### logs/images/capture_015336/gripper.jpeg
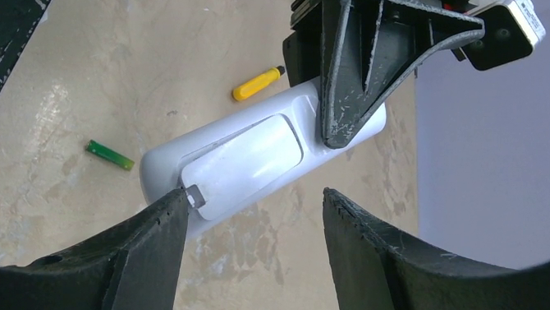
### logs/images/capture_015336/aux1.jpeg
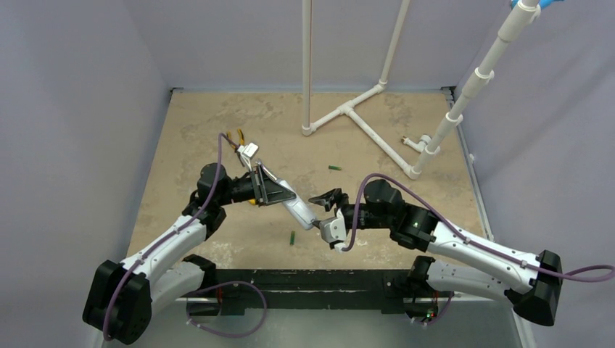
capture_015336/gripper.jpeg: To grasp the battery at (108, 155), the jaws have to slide left.
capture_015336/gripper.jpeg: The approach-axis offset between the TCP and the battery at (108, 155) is 11.8 centimeters.
